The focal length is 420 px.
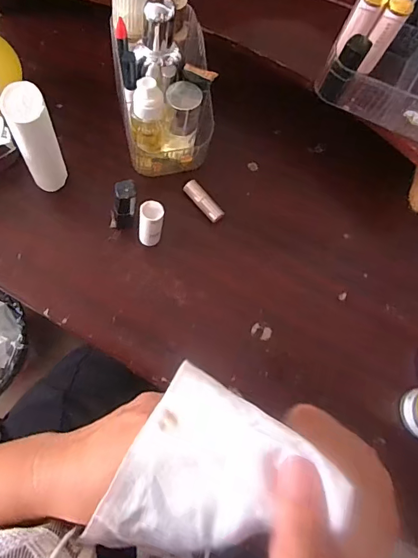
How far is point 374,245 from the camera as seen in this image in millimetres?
497

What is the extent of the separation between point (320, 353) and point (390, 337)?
0.250 ft

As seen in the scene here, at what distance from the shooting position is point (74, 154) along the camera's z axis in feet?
1.531

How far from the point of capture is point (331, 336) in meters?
0.462

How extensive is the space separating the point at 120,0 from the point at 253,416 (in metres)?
0.374

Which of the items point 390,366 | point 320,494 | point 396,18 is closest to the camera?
point 320,494

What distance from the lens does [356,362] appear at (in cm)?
45.9

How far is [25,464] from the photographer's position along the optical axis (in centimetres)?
27.1

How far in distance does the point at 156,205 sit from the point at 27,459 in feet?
0.732

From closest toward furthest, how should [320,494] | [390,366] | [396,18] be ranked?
[320,494]
[396,18]
[390,366]

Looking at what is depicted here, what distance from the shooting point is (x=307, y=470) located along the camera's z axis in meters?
0.221

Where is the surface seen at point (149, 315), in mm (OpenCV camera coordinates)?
(-63, 34, 433)

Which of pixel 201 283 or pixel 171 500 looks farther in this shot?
pixel 201 283

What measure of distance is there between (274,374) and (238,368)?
35 millimetres

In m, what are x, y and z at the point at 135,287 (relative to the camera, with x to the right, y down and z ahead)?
(-0.079, 0.007, 0.437)

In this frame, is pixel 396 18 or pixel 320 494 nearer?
pixel 320 494

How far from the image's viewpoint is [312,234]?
1.602 feet

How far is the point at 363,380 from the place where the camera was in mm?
456

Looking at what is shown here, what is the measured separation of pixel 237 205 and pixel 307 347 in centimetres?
16.5

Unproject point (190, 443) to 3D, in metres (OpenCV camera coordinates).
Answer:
(-0.012, 0.084, 0.240)

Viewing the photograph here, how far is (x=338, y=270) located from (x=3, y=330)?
0.706 metres

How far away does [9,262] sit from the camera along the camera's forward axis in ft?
1.389
